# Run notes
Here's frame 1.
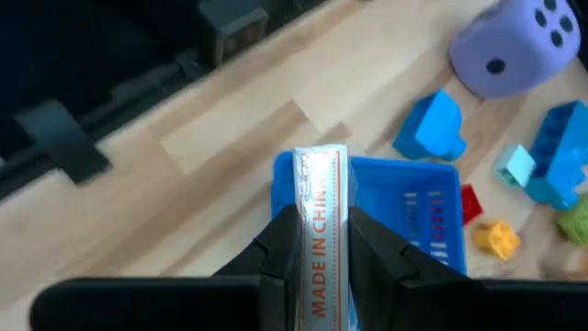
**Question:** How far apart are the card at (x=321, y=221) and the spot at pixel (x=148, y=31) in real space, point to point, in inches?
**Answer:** 8.6

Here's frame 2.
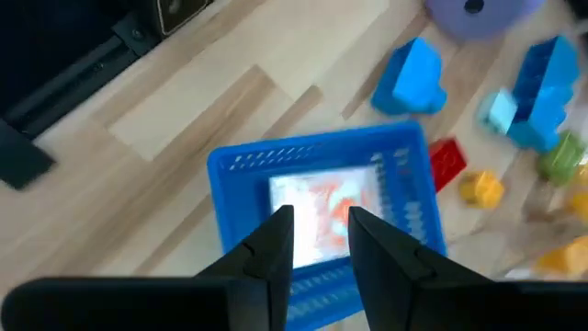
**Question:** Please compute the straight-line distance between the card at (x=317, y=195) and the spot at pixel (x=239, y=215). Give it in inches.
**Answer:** 2.3

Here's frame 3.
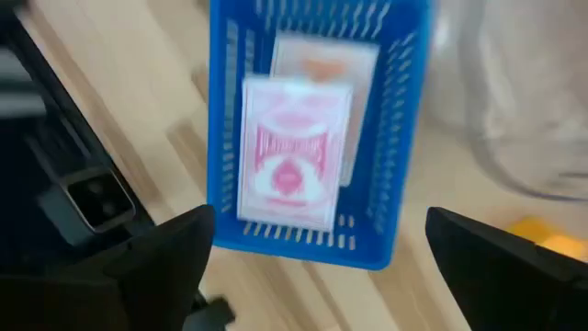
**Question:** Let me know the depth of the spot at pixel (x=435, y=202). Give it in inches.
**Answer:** 8.7

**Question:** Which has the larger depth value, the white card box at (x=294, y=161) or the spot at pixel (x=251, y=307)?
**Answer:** spot at pixel (x=251, y=307)

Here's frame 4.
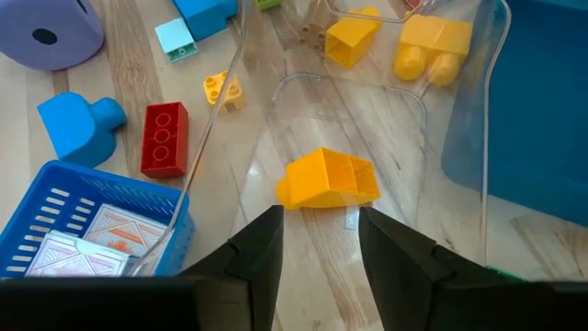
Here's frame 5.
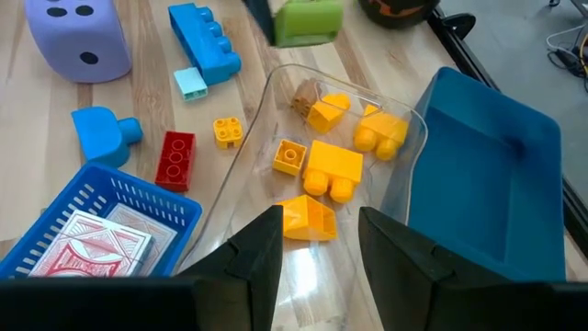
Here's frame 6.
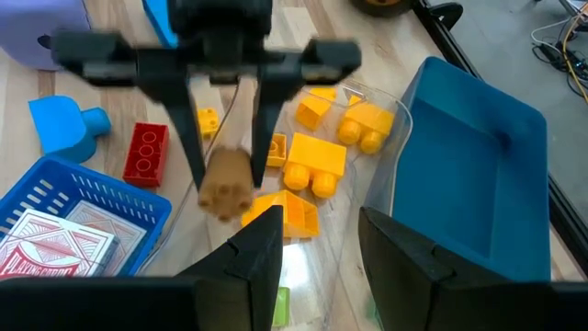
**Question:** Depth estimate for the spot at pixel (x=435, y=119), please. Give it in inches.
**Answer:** 17.9

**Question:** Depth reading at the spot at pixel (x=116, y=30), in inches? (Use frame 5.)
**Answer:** 13.1

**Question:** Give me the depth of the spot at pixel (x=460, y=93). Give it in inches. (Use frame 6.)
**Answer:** 17.1

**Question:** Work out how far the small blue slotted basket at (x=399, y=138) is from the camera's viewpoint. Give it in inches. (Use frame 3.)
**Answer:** 6.4

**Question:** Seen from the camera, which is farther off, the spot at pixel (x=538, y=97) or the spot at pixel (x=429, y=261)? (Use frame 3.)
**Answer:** spot at pixel (x=429, y=261)

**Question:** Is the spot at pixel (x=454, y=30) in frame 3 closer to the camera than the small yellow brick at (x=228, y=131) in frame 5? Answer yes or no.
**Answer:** Yes.

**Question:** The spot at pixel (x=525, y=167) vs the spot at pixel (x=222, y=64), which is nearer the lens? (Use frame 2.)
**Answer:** spot at pixel (x=222, y=64)

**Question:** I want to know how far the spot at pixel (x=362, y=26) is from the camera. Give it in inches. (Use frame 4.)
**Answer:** 11.1

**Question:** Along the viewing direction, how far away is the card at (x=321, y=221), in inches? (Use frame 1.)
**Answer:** 3.7

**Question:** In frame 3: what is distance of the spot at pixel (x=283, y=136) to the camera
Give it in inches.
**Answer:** 7.1

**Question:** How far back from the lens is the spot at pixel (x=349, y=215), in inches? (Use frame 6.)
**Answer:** 13.7

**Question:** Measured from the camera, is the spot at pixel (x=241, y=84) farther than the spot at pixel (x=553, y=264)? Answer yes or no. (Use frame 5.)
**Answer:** Yes.

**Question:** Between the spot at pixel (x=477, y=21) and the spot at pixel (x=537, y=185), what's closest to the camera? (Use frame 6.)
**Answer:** spot at pixel (x=537, y=185)

